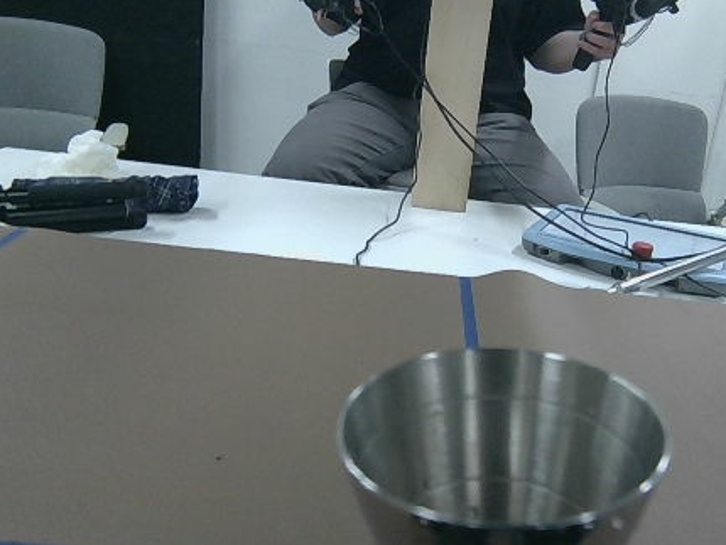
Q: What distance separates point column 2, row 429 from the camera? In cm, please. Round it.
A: 44 cm
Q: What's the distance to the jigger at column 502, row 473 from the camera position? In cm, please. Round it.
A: 22 cm
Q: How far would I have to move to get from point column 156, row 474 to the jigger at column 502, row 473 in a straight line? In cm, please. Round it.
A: 25 cm
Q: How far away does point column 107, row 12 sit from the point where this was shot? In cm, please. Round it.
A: 235 cm
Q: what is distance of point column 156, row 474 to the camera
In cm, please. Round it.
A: 41 cm
